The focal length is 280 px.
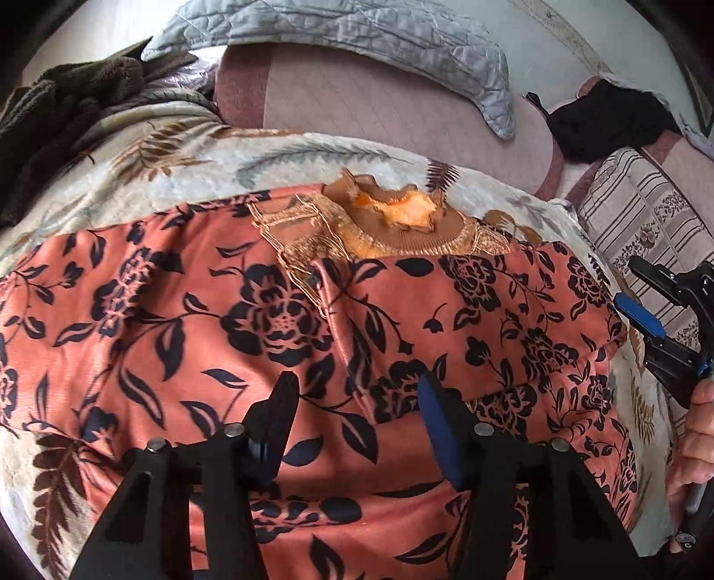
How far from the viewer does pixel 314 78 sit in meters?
0.316

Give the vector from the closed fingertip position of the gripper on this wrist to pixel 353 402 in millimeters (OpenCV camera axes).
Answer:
(-1, 19, 19)

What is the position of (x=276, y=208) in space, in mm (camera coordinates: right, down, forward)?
(-66, -82, 212)

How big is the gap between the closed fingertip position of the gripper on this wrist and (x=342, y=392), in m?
0.026

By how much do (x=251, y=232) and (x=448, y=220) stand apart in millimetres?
192

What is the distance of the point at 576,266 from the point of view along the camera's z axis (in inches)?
10.49

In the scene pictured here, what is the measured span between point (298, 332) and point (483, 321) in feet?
0.462

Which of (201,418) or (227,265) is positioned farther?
(227,265)

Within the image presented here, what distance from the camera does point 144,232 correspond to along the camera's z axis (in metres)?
0.166

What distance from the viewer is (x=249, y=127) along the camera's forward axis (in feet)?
1.182

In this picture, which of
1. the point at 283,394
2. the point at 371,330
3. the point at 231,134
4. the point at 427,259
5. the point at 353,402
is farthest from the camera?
the point at 231,134

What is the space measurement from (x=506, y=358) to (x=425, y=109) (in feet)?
1.397

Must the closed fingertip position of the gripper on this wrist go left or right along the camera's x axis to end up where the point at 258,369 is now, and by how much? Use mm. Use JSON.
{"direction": "left", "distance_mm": 52}

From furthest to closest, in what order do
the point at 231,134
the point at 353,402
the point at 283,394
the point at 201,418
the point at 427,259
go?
the point at 231,134 → the point at 427,259 → the point at 353,402 → the point at 201,418 → the point at 283,394

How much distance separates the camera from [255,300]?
6.36 inches

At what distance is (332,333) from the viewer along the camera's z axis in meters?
0.164

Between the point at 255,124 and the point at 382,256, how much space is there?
0.356 m

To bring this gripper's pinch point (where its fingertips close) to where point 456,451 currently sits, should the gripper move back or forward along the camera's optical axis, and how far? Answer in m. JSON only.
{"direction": "back", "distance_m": 0.060}

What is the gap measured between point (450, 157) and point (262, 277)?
1.502 ft

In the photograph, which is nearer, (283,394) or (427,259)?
(283,394)

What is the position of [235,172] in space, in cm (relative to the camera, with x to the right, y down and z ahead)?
(-12.9, -14.4, 24.9)

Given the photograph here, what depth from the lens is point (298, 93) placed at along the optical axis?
0.331 metres

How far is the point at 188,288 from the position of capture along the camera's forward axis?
15.3 centimetres

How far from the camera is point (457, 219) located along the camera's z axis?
0.270 meters

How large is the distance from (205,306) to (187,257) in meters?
0.048

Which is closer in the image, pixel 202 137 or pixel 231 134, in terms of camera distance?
pixel 202 137

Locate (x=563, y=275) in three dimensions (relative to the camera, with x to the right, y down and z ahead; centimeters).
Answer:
(25.3, -3.8, 26.3)
